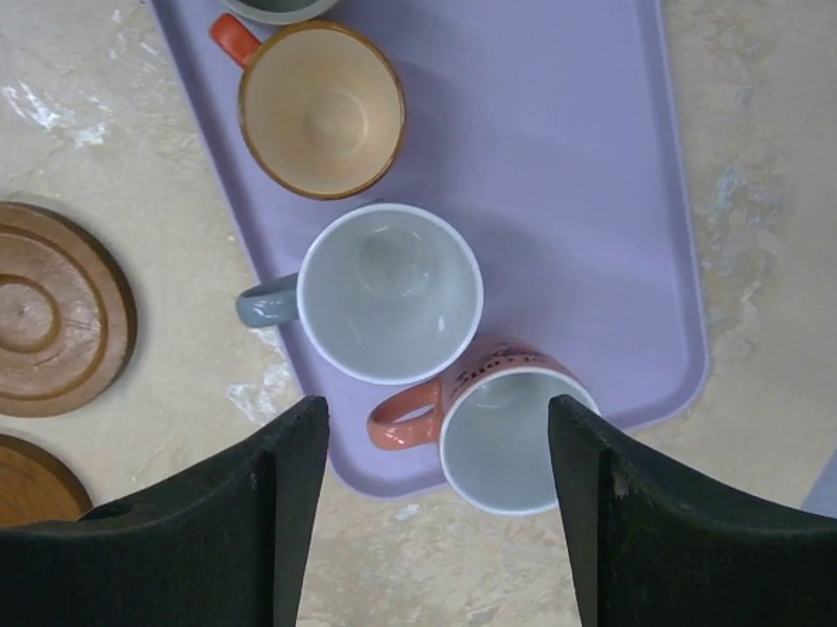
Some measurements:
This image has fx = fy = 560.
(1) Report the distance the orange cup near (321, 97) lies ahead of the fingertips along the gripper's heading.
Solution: About 16.7 cm, forward only.
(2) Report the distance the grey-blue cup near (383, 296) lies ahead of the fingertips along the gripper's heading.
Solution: About 11.1 cm, forward only.
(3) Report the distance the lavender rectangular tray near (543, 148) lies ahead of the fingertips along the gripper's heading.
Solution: About 17.0 cm, forward only.
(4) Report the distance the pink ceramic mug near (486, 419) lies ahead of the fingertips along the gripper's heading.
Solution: About 7.2 cm, forward only.
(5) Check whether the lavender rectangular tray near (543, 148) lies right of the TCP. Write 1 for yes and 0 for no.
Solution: 1
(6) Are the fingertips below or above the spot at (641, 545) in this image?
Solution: In the image, the fingertips are above the spot at (641, 545).
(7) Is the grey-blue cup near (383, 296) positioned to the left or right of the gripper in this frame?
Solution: Left.
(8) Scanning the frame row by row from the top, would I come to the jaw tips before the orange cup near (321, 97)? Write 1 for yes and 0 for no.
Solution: 0.
